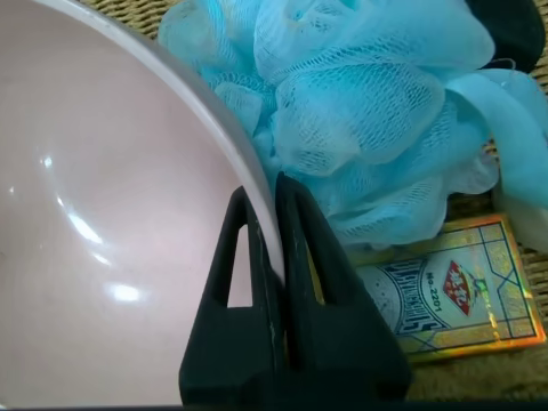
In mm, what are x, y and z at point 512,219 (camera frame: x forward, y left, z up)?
(184, -111, -7)

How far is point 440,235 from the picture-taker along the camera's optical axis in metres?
0.185

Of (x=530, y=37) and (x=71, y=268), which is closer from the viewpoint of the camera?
(x=71, y=268)

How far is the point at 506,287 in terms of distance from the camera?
0.594 ft

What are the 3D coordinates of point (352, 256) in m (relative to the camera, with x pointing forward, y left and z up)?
(0.187, -0.038, -0.025)

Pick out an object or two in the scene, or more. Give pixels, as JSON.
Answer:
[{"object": "pale pink bowl", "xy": [27, 206]}]

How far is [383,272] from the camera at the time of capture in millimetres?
184

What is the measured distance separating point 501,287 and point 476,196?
1.74 inches

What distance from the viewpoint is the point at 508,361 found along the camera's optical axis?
0.579 feet

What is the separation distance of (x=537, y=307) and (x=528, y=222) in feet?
0.131

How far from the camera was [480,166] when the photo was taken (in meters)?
0.165

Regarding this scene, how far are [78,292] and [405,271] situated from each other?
157 millimetres

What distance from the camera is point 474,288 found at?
7.14 inches

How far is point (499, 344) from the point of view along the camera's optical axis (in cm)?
17.7

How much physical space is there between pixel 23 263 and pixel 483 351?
21.6 cm

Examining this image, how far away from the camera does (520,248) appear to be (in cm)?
19.9
